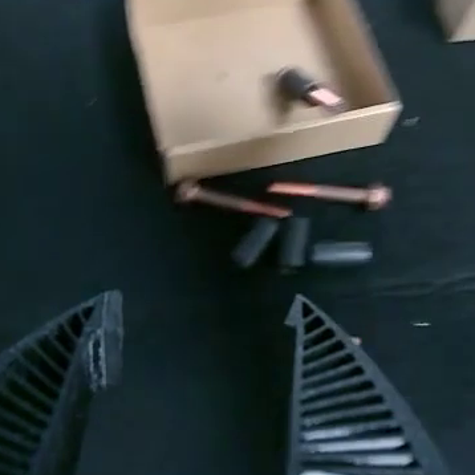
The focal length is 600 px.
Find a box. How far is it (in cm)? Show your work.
Pixel: (259, 52)
Endpoints: (142, 85), (374, 40)
Span in pixels = sqrt((374 - 142)^2 + (85 - 40)^2) = 236 px
Real span ≈ 16.1 cm
Depth = focal length * real span / span in pixels = 600 * 16.1 / 236 = 40.9 cm
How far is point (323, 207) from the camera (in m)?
0.40
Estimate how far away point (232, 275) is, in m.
0.38
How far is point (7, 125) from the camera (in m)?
0.43
